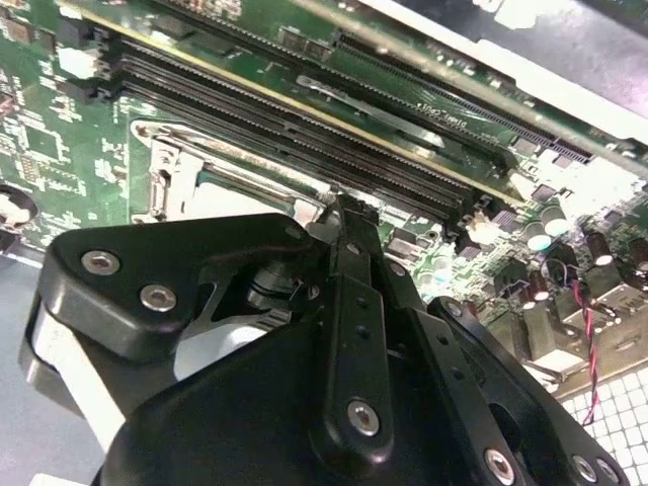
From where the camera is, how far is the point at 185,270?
0.078 metres

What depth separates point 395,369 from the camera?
0.286ft

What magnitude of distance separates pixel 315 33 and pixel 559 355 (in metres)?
0.161

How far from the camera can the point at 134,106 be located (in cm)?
15.2

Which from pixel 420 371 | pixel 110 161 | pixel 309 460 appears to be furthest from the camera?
pixel 110 161

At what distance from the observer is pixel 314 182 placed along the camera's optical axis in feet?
0.527

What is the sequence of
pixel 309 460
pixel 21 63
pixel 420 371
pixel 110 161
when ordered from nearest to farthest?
pixel 309 460 < pixel 420 371 < pixel 21 63 < pixel 110 161

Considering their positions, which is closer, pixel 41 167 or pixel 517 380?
pixel 517 380

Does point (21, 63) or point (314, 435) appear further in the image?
point (21, 63)

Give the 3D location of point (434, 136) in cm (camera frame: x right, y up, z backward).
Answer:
(3.8, 3.6, -13.6)

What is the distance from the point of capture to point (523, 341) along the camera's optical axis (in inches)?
7.33

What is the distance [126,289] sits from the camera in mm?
68

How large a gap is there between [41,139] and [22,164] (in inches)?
0.94

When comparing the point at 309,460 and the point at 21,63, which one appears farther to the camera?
the point at 21,63

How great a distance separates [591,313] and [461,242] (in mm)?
69

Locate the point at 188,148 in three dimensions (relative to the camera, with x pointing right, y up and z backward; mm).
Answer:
(-52, 36, -157)

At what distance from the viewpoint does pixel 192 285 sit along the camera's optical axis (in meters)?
0.076

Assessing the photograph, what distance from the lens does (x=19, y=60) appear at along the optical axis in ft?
0.482

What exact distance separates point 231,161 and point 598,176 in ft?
0.442

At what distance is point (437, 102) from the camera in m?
0.129

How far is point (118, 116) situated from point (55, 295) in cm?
11.3

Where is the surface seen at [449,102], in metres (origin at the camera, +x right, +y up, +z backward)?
(0.040, 0.044, -0.127)

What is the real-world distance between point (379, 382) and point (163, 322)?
0.038m
